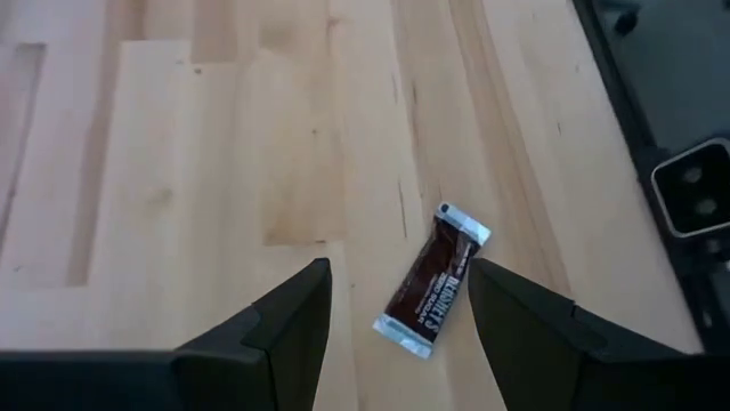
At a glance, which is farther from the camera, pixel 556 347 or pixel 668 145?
pixel 668 145

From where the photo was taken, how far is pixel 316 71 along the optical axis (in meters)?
0.238

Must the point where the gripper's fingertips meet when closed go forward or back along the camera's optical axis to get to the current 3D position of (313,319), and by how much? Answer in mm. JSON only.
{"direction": "back", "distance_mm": 27}

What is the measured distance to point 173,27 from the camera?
0.241 m

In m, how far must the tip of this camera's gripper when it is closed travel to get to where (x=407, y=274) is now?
0.085

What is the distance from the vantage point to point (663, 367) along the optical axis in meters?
0.044

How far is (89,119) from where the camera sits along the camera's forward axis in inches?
8.47

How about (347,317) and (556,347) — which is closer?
(556,347)

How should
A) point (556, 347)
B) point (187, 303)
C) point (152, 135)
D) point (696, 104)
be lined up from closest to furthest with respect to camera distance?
point (556, 347) < point (187, 303) < point (152, 135) < point (696, 104)

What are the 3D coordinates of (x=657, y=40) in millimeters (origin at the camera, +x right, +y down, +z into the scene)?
(211, -123, 267)

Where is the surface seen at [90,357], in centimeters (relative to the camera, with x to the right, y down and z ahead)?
(-2.7, 1.4, 3.5)

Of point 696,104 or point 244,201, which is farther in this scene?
point 696,104

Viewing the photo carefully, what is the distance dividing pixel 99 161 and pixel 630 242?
309mm

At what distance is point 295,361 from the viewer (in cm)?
7.2

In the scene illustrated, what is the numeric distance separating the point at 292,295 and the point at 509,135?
196 millimetres

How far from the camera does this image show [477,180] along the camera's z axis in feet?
0.723

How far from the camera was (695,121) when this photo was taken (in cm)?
24.2

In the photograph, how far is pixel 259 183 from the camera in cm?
21.0

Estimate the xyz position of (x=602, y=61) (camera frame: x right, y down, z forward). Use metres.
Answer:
(0.164, -0.103, 0.256)

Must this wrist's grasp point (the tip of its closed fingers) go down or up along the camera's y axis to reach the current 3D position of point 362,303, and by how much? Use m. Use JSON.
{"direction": "down", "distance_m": 0.030}

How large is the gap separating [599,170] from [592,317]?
194mm

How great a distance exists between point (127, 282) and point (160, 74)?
0.421 ft

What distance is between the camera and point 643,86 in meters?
0.249

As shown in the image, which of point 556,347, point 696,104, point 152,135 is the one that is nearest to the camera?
point 556,347

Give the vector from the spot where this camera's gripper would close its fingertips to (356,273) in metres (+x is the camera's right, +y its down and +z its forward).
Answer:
(-0.016, 0.015, 0.087)

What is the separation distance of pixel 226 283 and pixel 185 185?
2.42 inches

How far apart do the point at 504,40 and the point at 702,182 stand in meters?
0.147
